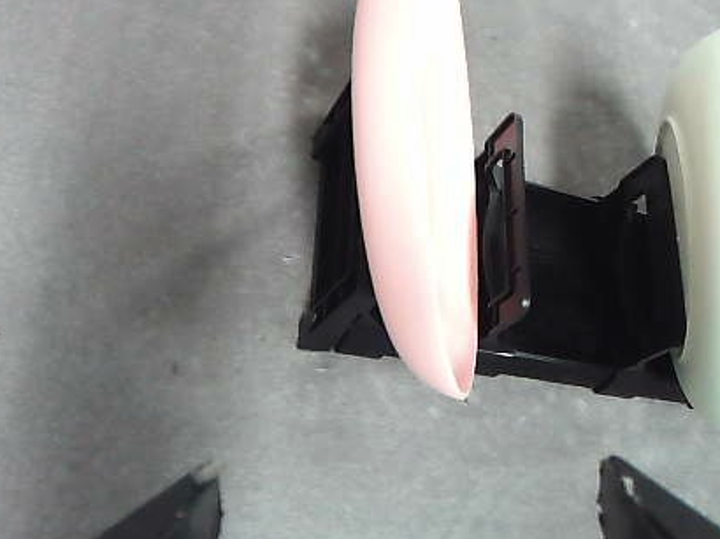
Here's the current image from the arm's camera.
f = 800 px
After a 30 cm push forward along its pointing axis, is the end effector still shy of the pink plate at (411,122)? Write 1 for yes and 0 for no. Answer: 0
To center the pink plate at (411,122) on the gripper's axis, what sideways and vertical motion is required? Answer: left: 0.1 cm / up: 3.3 cm
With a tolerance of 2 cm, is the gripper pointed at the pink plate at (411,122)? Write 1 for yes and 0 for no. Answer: 0
